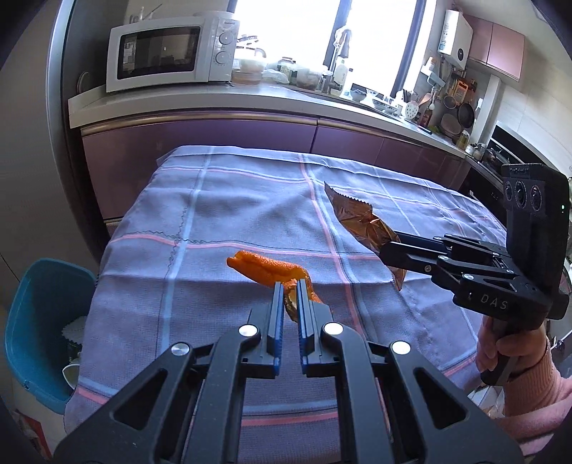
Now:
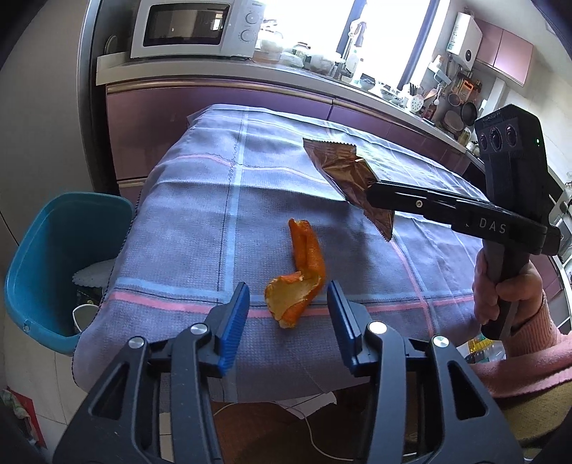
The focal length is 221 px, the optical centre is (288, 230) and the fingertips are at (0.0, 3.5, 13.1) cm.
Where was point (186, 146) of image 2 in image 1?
[133, 219]
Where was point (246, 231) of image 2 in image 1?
[180, 336]
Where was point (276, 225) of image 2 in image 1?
[211, 325]
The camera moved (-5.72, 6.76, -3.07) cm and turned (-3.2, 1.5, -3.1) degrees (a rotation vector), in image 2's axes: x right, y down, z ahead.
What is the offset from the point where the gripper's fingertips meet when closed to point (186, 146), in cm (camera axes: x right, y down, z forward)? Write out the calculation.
Match in image 1: (133, 219)
Lens distortion: too large to triangulate
Depth ~ 23.2 cm
Right of the camera ~ -12.3 cm
Down from the camera ~ -10.1 cm
Offset = (right, down, depth) - fingertips = (-12.3, -10.1, 23.2) - (0.0, 3.5, 13.1) = (-12.3, -13.6, 10.1) cm
Between the fingers? no
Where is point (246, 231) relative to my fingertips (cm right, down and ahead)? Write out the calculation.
Match in image 1: (180, 336)
Lens distortion: too large to triangulate
Depth ~ 17.0 cm
Right of the camera = (x - centre x) * depth / focal length = (246 - 288) * 17.0 / 221 = -3.2 cm
Down from the camera = (y - centre y) * depth / focal length = (231 - 230) * 17.0 / 221 = 0.1 cm
Offset = (right, down, depth) - fingertips = (-3.2, 0.1, 17.0) - (0.0, 3.5, 13.1) = (-3.2, -3.4, 3.9) cm
Between the fingers? no
